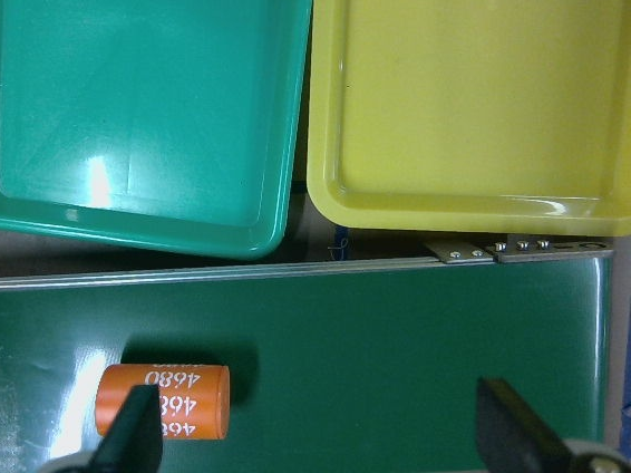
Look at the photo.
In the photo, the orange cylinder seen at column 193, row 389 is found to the left of the gripper.
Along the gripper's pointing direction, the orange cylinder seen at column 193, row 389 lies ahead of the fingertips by sixteen centimetres.
